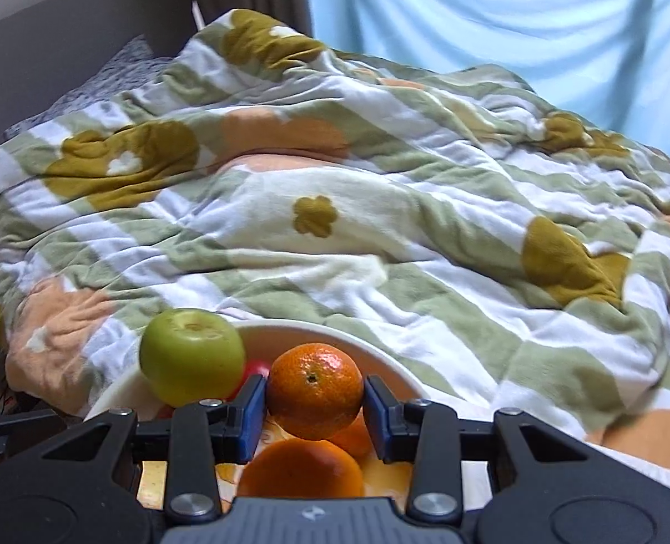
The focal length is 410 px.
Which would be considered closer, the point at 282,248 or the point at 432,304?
the point at 432,304

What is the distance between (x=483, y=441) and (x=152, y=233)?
62.8 centimetres

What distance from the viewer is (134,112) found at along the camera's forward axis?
0.755 metres

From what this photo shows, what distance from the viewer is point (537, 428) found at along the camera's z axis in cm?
7.9

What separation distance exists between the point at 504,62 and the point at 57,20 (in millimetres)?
1280

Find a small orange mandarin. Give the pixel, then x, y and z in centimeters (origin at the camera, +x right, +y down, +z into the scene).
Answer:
[315, 389], at (-0.6, 3.5, 12.1)

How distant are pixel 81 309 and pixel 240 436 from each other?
54.2 cm

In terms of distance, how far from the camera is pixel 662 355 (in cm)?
38.4

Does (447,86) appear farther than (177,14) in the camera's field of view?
No

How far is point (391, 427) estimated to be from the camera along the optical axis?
0.318 ft

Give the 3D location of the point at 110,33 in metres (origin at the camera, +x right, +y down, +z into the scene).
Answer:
(-0.636, -0.704, 0.925)

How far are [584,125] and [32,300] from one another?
1198 millimetres

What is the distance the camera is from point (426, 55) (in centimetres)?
116.5

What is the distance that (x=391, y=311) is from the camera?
1.595ft

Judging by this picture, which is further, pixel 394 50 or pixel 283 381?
pixel 394 50

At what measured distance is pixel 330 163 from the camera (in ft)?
2.191

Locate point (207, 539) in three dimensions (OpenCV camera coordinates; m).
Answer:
(-0.017, 0.037, 0.047)

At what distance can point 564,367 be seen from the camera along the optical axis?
1.166 feet
